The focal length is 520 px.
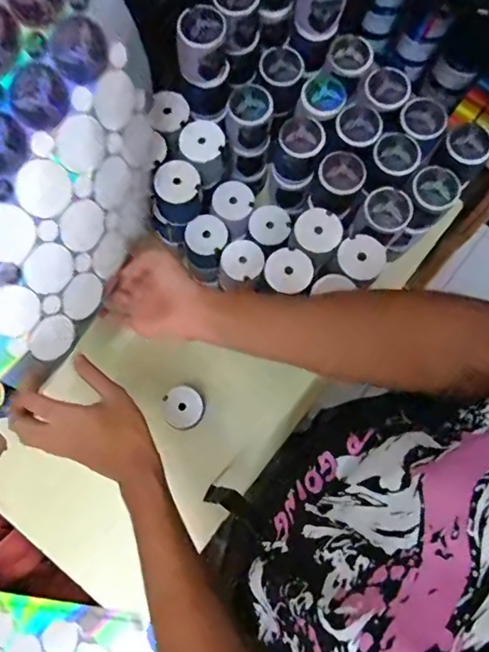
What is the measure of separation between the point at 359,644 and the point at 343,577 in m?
0.056

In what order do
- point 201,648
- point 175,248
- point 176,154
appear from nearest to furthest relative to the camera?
1. point 201,648
2. point 176,154
3. point 175,248

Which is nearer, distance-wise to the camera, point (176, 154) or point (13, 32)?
point (13, 32)

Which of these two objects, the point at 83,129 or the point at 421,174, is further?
the point at 421,174

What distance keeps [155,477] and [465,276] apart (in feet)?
4.946

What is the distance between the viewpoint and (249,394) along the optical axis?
80.7 cm

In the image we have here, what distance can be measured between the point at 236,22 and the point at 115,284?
1.104ft

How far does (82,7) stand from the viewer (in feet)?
1.386

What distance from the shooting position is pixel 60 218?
470 mm

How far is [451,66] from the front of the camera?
1.529 metres

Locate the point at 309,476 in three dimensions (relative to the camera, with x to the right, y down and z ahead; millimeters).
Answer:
(54, 129, 446)

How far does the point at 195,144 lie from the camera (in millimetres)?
641

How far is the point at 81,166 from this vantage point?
0.467 m

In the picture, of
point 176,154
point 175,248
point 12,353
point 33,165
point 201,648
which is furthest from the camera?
point 175,248

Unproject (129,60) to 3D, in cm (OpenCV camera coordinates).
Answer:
(-10.4, -23.7, 46.9)

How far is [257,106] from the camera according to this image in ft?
2.147

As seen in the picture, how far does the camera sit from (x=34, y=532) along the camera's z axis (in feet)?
2.279

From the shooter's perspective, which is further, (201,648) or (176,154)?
(176,154)

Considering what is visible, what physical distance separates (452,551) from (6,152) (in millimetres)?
427

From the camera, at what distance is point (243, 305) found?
0.523 m

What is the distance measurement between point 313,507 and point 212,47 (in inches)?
20.19

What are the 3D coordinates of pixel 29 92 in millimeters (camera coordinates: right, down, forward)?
(-175, -189, 417)

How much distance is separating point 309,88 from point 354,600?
0.591 meters
